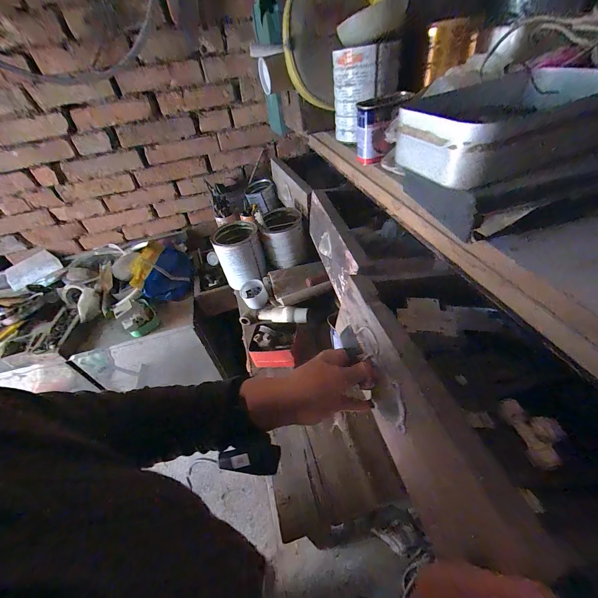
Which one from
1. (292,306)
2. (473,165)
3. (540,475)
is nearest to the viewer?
(473,165)

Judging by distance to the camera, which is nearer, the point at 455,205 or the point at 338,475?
the point at 455,205

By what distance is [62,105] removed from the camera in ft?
2.485

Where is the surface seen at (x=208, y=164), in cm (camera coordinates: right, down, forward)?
(-31.6, -47.1, 96.3)

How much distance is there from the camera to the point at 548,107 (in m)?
0.253

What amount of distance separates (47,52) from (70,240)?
0.546 m

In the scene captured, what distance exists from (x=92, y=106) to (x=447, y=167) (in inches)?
37.90

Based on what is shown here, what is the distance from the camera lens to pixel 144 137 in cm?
86.3

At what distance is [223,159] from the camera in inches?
38.99

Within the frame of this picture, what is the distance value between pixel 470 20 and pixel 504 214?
19.91 inches

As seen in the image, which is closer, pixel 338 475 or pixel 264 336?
pixel 338 475

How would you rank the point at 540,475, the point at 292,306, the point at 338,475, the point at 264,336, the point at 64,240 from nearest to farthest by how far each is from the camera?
the point at 540,475
the point at 338,475
the point at 264,336
the point at 292,306
the point at 64,240

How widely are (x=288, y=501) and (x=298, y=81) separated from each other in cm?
87.0

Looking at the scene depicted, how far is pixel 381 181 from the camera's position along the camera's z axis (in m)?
0.498

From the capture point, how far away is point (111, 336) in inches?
32.96

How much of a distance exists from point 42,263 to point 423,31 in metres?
1.292

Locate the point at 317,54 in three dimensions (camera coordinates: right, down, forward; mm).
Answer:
(42, -554, 623)

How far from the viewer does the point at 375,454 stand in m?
0.461

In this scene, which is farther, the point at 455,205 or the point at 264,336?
the point at 264,336

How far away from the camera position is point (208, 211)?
1.025 meters

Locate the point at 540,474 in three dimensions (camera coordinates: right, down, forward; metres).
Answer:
(0.261, 0.190, 0.297)

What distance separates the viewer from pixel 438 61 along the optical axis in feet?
1.829

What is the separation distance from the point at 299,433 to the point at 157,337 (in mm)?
593
